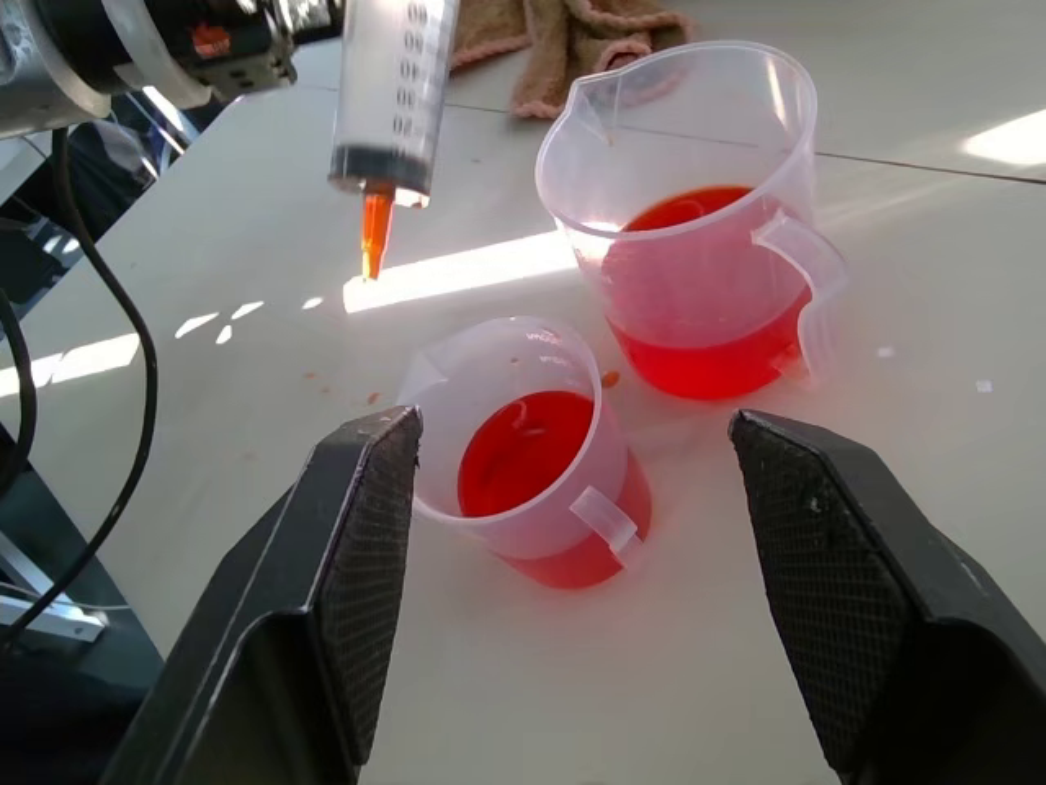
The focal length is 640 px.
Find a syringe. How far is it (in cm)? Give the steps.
Pixel: (397, 41)
Edges: (335, 132), (435, 141)
Span in the image = sqrt((435 - 335)^2 + (141 - 132)^2) = 100 px
True span: about 3.0 cm
Distance = focal length * true span / span in the image = 640 * 3.0 / 100 = 19.2 cm
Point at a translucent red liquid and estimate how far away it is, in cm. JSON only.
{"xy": [528, 442], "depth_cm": 25.0}
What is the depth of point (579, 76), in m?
0.427
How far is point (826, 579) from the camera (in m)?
0.071
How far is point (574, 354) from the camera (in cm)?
22.1
